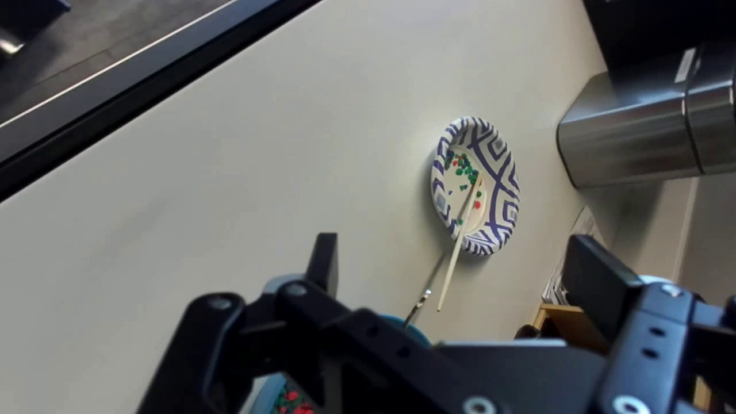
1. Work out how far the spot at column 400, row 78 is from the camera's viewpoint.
434 mm
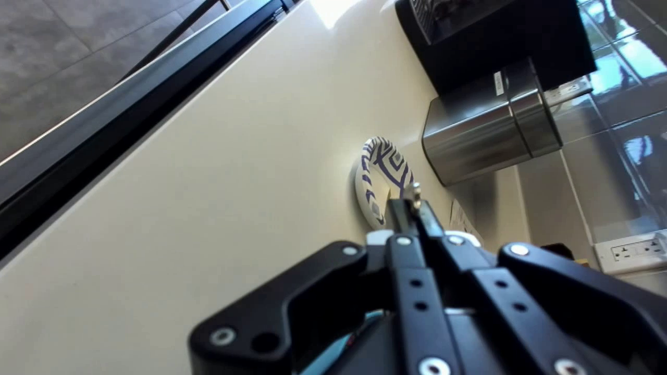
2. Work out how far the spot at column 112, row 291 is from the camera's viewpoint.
214 mm
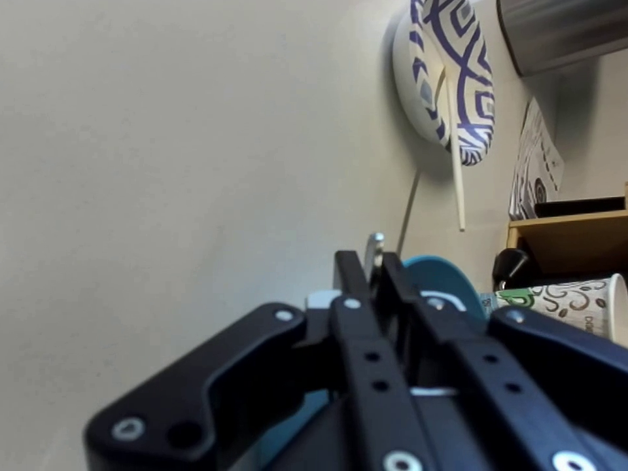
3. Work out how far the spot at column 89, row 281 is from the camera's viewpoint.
169 mm
